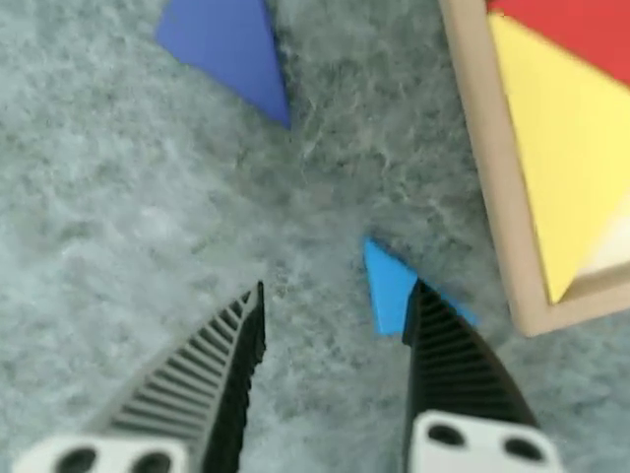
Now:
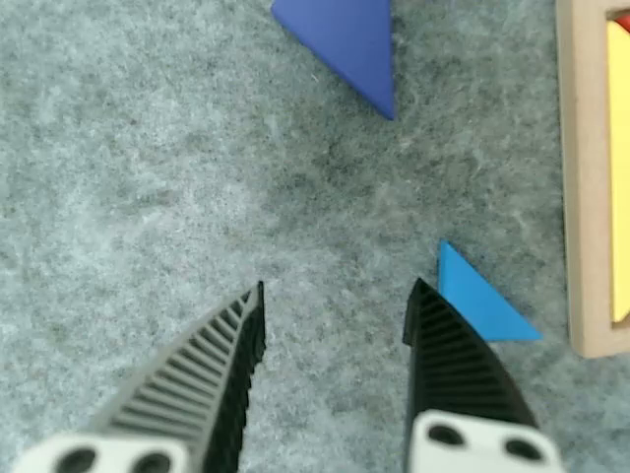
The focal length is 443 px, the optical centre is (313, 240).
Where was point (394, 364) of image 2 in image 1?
[339, 364]
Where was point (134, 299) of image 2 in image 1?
[75, 329]
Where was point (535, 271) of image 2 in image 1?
[463, 257]
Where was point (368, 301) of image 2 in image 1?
[301, 304]
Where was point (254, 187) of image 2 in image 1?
[170, 209]
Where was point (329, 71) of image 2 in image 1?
[225, 89]
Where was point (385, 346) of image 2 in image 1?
[325, 347]
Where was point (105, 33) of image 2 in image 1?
[7, 81]
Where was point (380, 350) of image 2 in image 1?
[321, 351]
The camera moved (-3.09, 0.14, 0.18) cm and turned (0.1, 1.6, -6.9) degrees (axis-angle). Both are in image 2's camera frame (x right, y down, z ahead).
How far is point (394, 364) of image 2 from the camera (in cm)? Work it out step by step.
Same point in image 1: (339, 364)
Lens distortion: small
Corrected for the turn = (339, 364) rotated by (-0.1, -1.6, 6.9) degrees = (312, 366)
Disparity in x = 312 − 394 = -82 px
Pixels from centre = 312 − 313 = -1 px
Depth = (focal length × move right − pixels from centre × move ahead) ÷ disparity = (443 × (-3.09) − (-1) × 0.18) ÷ (-82) = (-1368.87 − (-0.18)) ÷ (-82) = -1368.69 ÷ (-82) = 16.7 cm
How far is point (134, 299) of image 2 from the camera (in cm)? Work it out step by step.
Same point in image 1: (75, 329)
Lens distortion: small
Corrected for the turn = (75, 329) rotated by (-0.1, -1.6, 6.9) degrees = (50, 301)
Disparity in x = 50 − 134 = -84 px
Pixels from centre = 50 − 313 = -263 px
Depth = (focal length × move right − pixels from centre × move ahead) ÷ disparity = (443 × (-3.09) − (-263) × 0.18) ÷ (-84) = (-1368.87 − (-47.34)) ÷ (-84) = -1321.53 ÷ (-84) = 15.7 cm
